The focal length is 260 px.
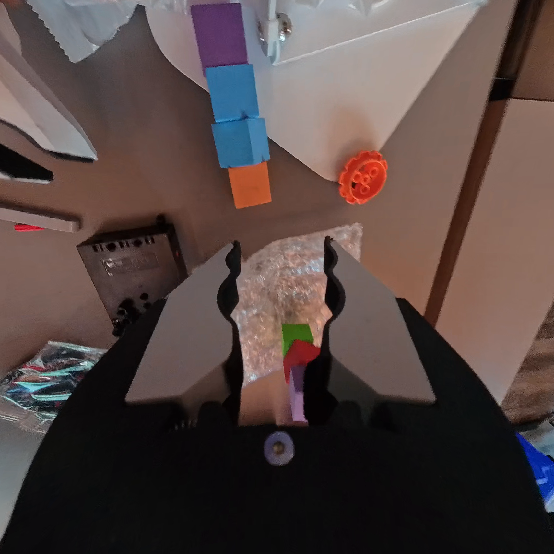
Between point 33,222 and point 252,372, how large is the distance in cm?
19.1

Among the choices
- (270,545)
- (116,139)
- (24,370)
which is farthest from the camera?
(24,370)

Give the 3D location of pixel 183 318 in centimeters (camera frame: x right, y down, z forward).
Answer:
(-3.0, 1.3, 8.5)

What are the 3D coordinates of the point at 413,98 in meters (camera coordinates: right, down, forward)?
(0.099, -0.130, 0.182)

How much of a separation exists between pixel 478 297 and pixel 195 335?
0.324 m

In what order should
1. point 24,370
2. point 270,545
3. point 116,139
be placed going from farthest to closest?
point 24,370, point 116,139, point 270,545

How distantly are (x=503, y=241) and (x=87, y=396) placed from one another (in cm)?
34.3

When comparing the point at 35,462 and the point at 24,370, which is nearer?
the point at 35,462

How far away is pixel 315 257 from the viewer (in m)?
0.203

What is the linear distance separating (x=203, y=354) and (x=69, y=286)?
7.52 inches

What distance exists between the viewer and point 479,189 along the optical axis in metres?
0.227

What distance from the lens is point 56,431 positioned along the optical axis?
5.7 cm

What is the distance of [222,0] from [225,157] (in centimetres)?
7.5

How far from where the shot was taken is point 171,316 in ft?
0.279

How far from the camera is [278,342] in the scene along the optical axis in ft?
0.784

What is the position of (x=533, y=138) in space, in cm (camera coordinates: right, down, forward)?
(22.0, -11.9, 21.5)

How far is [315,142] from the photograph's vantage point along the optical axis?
18.5 cm

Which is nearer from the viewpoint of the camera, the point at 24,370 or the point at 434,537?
the point at 434,537

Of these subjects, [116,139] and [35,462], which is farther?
[116,139]

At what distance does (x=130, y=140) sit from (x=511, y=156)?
0.305m

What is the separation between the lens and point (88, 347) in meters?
0.202

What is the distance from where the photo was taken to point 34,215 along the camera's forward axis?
173 mm

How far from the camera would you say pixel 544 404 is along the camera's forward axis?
1.848m
